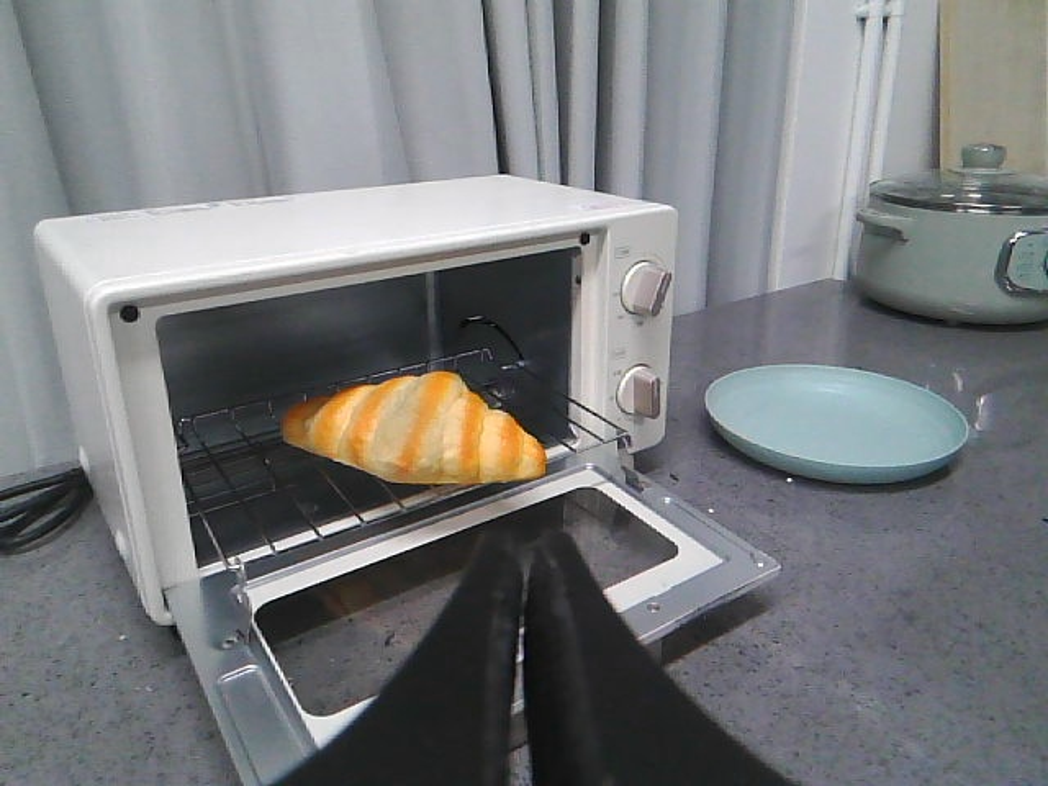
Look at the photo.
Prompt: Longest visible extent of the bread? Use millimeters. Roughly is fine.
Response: 141

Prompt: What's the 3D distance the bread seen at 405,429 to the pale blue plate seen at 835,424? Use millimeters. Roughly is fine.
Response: 401

